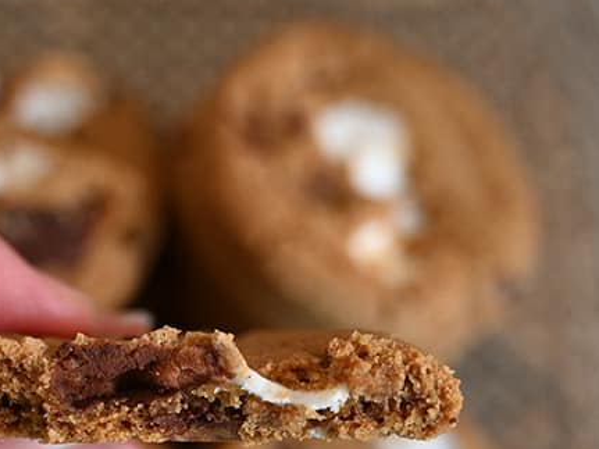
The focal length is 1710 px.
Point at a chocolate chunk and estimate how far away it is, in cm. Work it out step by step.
Position in the image: (131, 369)
Opposite edges: (53, 374), (223, 364)
Span in pixels = sqrt((223 - 53)^2 + (374 - 364)^2) = 170 px
Actual span: about 2.1 cm
Distance = focal length * actual span / span in pixels = 1710 * 2.1 / 170 = 21.1 cm
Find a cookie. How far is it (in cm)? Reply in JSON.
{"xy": [185, 387], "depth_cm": 21.2}
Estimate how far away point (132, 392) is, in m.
0.215
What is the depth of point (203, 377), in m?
0.210
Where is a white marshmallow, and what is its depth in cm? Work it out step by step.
Position in the image: (286, 394)
Opposite edges: (232, 381), (345, 402)
Span in pixels = sqrt((345 - 232)^2 + (402 - 381)^2) = 115 px
Actual span: about 1.4 cm
Distance = focal length * actual span / span in pixels = 1710 * 1.4 / 115 = 20.8 cm
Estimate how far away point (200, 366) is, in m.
0.210
